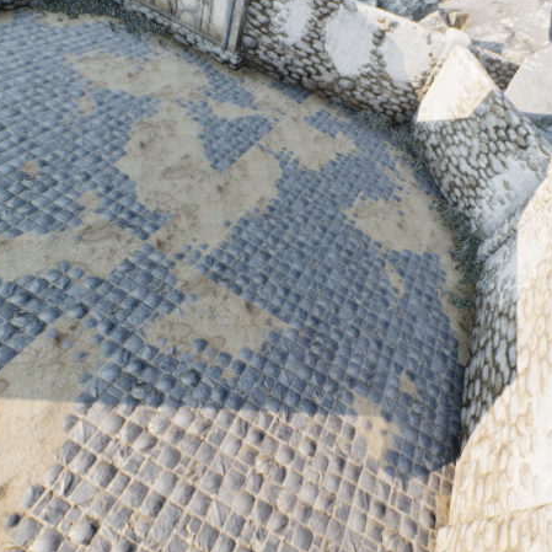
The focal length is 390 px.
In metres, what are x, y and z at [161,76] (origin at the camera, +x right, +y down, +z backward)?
(-3.08, -5.46, -10.56)

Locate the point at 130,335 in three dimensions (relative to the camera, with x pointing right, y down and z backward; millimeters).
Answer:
(-2158, 849, -6427)

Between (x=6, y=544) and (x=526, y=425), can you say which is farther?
(x=526, y=425)

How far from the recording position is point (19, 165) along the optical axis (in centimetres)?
771

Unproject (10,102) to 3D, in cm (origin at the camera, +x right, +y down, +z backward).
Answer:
(-553, -370, -856)

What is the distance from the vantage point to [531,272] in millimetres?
6850

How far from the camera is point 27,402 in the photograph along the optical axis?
5.64m

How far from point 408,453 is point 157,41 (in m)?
12.5

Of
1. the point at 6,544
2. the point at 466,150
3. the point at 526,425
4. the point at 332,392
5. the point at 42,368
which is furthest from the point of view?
the point at 466,150

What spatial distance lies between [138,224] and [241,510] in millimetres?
4972

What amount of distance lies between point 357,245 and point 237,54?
7.42 meters

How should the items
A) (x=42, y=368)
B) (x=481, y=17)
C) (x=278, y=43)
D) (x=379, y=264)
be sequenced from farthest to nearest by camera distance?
(x=481, y=17) > (x=278, y=43) > (x=379, y=264) > (x=42, y=368)

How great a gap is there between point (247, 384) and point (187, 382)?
2.94 feet

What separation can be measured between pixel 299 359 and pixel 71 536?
354 centimetres

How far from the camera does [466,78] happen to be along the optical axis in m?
9.80

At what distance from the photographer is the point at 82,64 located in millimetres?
9956

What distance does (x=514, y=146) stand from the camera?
8.50 m

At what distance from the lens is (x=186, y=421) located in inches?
234

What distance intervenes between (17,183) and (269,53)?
7.98 m

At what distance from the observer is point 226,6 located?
10.7 meters

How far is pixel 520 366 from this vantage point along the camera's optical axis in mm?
5932

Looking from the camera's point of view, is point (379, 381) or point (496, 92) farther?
point (496, 92)

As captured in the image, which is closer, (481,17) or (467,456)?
(467,456)
